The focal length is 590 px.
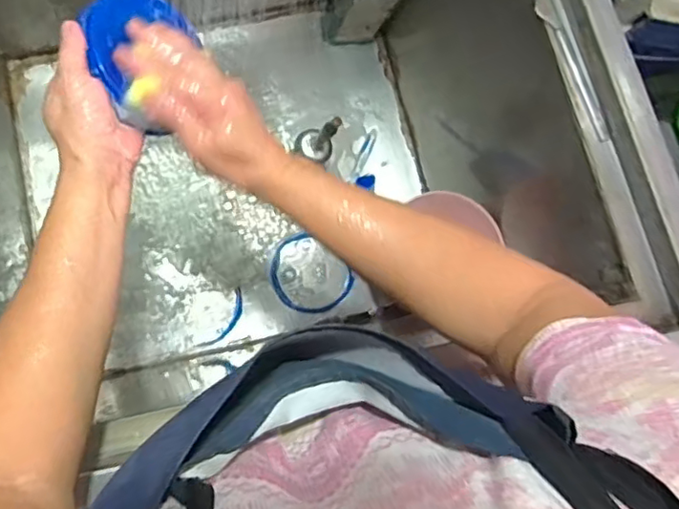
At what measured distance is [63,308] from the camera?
357mm

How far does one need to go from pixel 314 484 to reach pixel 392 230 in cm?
19.1

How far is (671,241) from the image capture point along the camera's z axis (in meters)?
0.588

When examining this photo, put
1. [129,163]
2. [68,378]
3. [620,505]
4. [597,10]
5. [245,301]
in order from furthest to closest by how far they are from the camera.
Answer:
1. [245,301]
2. [597,10]
3. [129,163]
4. [68,378]
5. [620,505]

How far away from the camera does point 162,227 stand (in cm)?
87.5

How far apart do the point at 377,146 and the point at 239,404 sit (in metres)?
0.714

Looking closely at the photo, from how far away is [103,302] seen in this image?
382mm

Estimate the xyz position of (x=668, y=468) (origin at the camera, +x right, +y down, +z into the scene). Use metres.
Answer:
(0.121, 0.079, 0.274)

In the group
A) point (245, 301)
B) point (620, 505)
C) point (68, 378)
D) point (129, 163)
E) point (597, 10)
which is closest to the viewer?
point (620, 505)

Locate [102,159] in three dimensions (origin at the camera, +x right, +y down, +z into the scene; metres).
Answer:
(-0.167, -0.066, 0.388)

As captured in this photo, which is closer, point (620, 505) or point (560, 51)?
point (620, 505)

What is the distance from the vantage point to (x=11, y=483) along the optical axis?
31.4 cm

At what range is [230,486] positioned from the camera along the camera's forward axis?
283mm

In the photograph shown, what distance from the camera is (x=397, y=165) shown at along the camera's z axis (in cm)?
95.8

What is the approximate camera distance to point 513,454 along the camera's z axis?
293 millimetres

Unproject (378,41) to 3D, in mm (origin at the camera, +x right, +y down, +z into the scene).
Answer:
(59, -352, 964)

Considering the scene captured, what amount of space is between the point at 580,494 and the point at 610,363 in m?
0.102

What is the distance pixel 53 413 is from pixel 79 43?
0.257m

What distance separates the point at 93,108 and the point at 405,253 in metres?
0.246

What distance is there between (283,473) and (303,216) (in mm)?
189

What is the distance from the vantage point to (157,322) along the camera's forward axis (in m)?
0.860

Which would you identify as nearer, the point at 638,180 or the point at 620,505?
the point at 620,505
